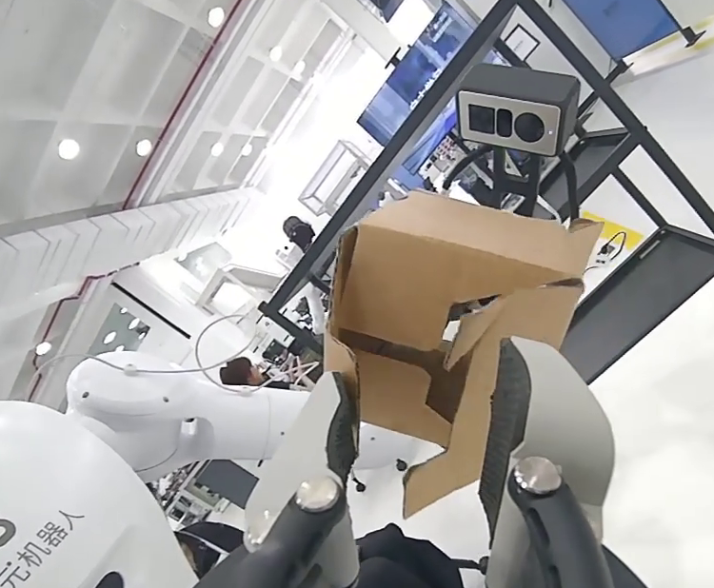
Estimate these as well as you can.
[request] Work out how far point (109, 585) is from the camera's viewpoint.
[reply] 31.9 cm
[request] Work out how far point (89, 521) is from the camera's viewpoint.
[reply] 32.5 cm
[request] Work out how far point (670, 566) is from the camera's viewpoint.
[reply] 35.7 cm
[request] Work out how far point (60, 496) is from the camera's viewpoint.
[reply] 32.8 cm
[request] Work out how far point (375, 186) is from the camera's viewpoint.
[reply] 97.5 cm
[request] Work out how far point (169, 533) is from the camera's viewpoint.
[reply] 39.6 cm
